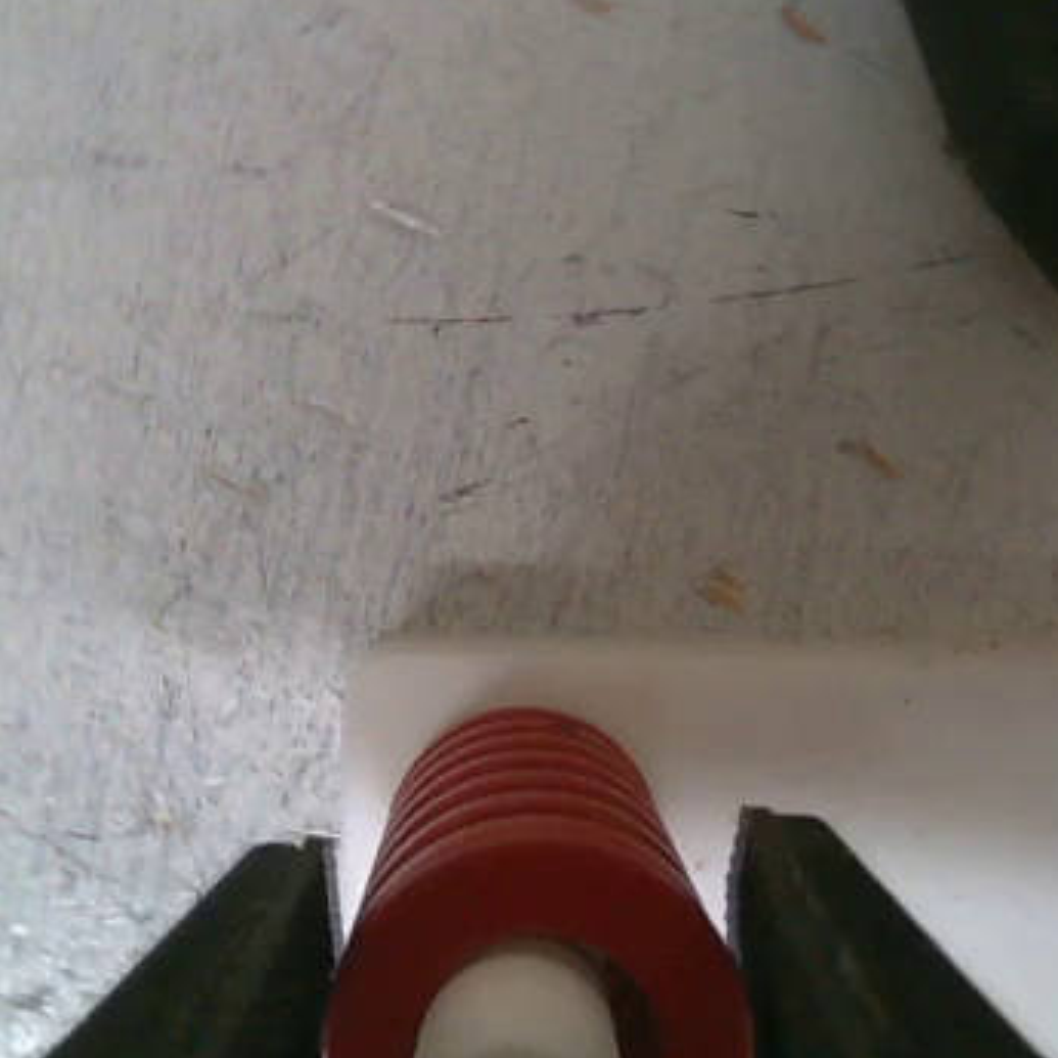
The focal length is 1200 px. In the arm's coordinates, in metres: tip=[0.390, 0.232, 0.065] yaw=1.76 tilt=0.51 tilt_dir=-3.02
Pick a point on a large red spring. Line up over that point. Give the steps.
Large red spring: at (529, 878)
Going straight down, the gripper lands at: (514, 884)
Error right in the image: about 0.000 m
Error up in the image: about 0.005 m
Image right, in the arm's axes = (cos(yaw), sin(yaw)) = (cos(1.76), sin(1.76)) = (-0.188, 0.982)
Image up, in the arm's axes = (-sin(yaw), cos(yaw)) = (-0.982, -0.188)
Move = error right * image right + error up * image up = 0.000 * (-0.188, 0.982) + 0.005 * (-0.982, -0.188) = (-0.005, -0.001) m
Goal = tip + move = (0.390, 0.232) + (-0.005, -0.001) = (0.385, 0.231) m
Length of the move = sqrt((-0.005)^2 + (-0.001)^2) = 0.005 m
Lined up before moving (within 0.02 m)? 0.005 < 0.02, so yes
